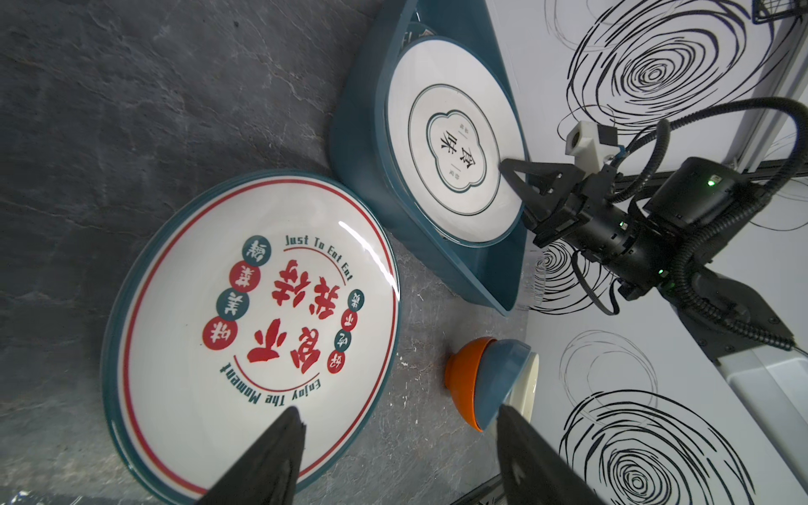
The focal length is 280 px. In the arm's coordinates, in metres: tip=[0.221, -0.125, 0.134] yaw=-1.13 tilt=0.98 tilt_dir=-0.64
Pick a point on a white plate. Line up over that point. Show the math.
White plate: at (453, 127)
Where the gripper would land: (238, 341)
Offset right in the picture: about 0.211 m
Offset up in the picture: about 0.167 m
Picture right, in the arm's axes = (cos(yaw), sin(yaw)) = (cos(-1.13), sin(-1.13)) = (0.427, -0.904)
Picture up, in the arm's axes = (-sin(yaw), cos(yaw)) = (0.904, 0.427)
Move = offset right * picture right + offset up * picture up = 0.211 * (0.427, -0.904) + 0.167 * (0.904, 0.427) = (0.241, -0.119) m
Goal = tip + move = (0.221, -0.125) + (0.241, -0.119) = (0.462, -0.244) m
Distance to move = sqrt(0.241^2 + (-0.119)^2) = 0.269 m
Lined up before the move (within 0.02 m)? 0.269 >= 0.02, so no
